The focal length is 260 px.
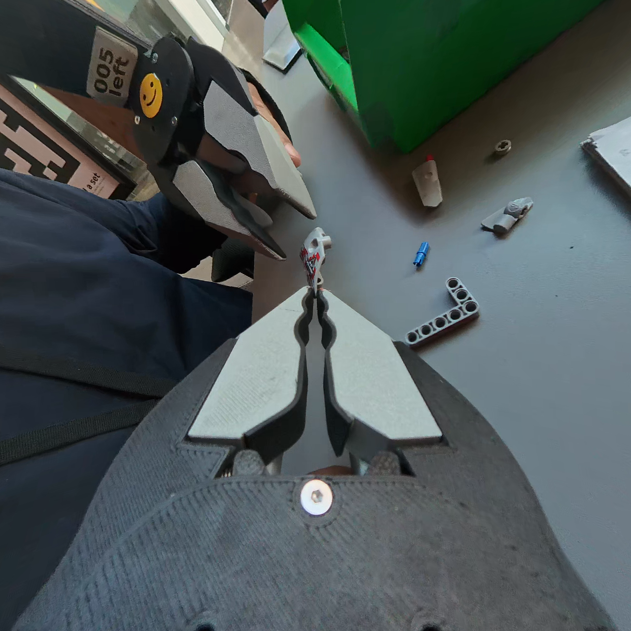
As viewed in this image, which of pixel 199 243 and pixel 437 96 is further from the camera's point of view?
pixel 199 243

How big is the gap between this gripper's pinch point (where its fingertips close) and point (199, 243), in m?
0.32

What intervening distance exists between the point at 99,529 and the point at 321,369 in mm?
138

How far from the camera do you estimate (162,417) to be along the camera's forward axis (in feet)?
0.23

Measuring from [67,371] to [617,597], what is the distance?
30.9 centimetres

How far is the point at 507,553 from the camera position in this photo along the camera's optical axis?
0.04 metres

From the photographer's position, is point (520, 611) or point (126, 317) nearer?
point (520, 611)

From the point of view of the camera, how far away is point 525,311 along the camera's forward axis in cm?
12.5

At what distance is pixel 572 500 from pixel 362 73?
0.703 feet

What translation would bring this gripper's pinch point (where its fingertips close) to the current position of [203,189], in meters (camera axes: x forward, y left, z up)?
(0.025, 0.074, 0.070)

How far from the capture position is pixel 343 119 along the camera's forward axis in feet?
0.84

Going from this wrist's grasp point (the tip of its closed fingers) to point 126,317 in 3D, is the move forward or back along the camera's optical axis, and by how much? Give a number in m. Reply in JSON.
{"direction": "forward", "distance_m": 0.085}

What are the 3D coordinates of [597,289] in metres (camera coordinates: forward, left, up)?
(0.113, -0.121, 0.011)

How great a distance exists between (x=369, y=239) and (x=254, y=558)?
0.18 metres

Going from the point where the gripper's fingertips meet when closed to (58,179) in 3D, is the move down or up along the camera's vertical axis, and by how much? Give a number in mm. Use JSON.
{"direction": "up", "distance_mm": 263}

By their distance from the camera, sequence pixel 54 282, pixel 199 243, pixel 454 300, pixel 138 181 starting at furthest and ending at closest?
1. pixel 138 181
2. pixel 199 243
3. pixel 54 282
4. pixel 454 300

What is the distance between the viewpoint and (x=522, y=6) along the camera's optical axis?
0.451ft

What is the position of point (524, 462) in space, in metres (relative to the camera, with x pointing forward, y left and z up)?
(0.109, -0.086, -0.061)

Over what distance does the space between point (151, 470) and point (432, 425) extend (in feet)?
0.22

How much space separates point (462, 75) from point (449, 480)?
21.4 centimetres

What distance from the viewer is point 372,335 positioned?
0.324 ft

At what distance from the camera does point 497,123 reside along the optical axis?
164mm

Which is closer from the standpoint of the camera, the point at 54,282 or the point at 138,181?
the point at 54,282

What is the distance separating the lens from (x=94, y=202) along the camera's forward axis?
1.038 ft

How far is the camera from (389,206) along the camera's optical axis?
19.1cm

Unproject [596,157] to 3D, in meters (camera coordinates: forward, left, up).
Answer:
(0.126, -0.133, 0.075)

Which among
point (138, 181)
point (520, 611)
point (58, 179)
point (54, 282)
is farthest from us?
point (138, 181)
